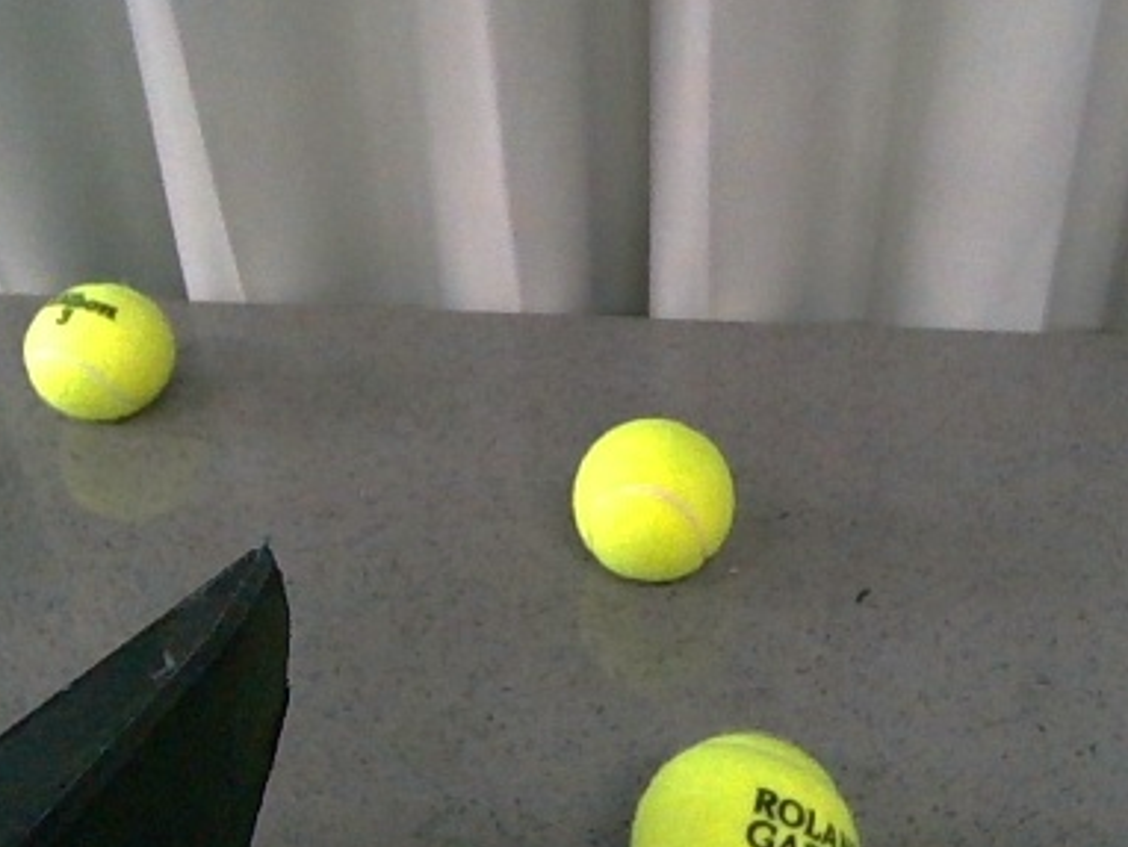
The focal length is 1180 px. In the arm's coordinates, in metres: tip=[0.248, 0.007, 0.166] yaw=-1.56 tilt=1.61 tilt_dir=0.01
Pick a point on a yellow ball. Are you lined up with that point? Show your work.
Yellow ball: pixel (742, 842)
Where the gripper would land if lowered vertically: below the picture
Error right in the picture ≈ 0.007 m
Error up in the picture ≈ 0.136 m
Picture right, in the arm's axes = (cos(yaw), sin(yaw)) = (cos(-1.56), sin(-1.56)) = (0.011, -1.000)
Picture up, in the arm's axes = (-sin(yaw), cos(yaw)) = (1.000, 0.011)
Move = error right × picture right + error up × picture up = 0.007 × (0.011, -1.000) + 0.136 × (1.000, 0.011) = (0.136, -0.006) m
New position = tip + move = (0.248, 0.007) + (0.136, -0.006) = (0.384, 0.001) m
Length of the move = √(0.136² + (-0.006)²) = 0.136 m
Lined up (within 0.02 m)? 0.136 ≥ 0.02, so no
